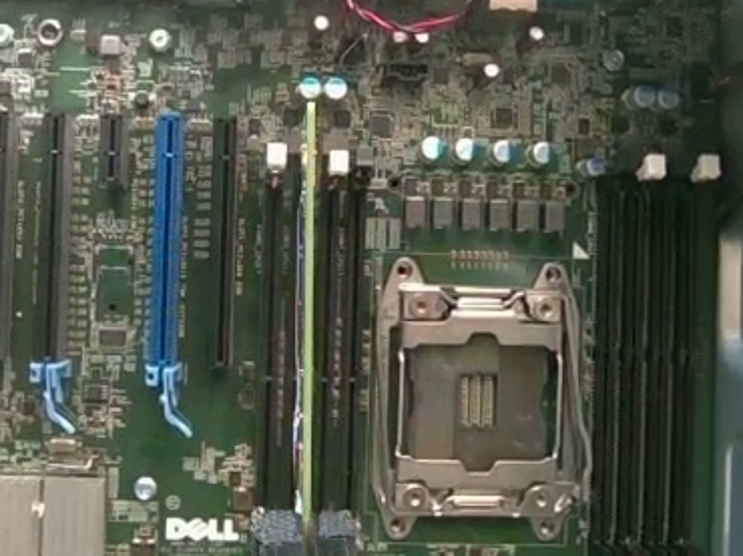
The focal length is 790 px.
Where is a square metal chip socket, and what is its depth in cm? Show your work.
Pixel: (470, 394)
Edges: (477, 515), (480, 287)
Apparent span = sqrt((480 - 477)^2 + (515 - 287)^2) = 228 px
Physical span: about 8.5 cm
Depth = focal length * physical span / apparent span = 790 * 8.5 / 228 = 29.5 cm
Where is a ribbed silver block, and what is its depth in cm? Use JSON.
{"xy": [31, 530], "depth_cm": 28.5}
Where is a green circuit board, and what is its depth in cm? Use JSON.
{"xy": [107, 294], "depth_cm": 29.5}
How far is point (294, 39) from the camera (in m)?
0.300
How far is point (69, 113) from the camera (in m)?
0.295
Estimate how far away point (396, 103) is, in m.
0.300
